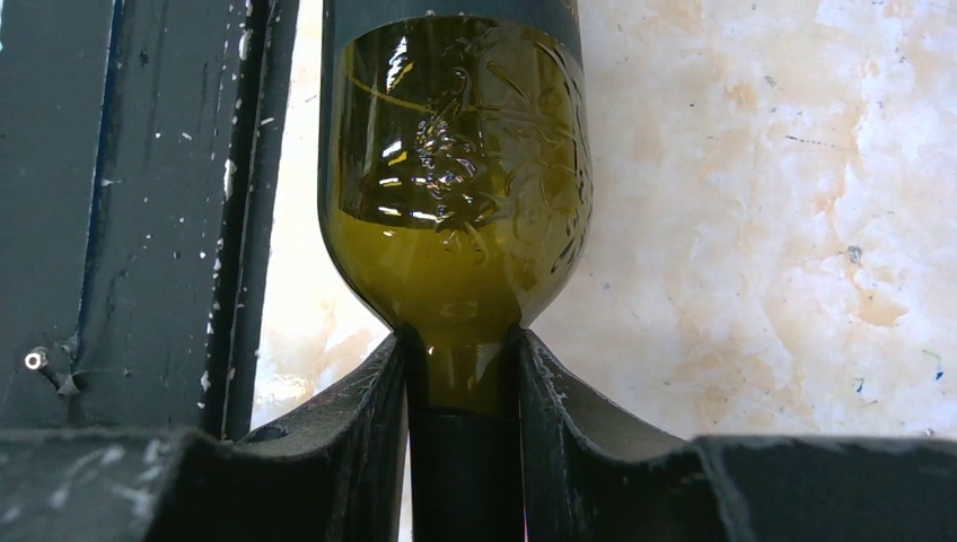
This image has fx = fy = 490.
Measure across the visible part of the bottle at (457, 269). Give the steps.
Real span ≈ 6.0 cm
Endpoints: (339, 269), (572, 269)
Apparent span = 572 - 339 = 233 px
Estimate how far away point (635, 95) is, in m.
0.221
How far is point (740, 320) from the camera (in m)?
0.216
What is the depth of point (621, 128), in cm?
22.1
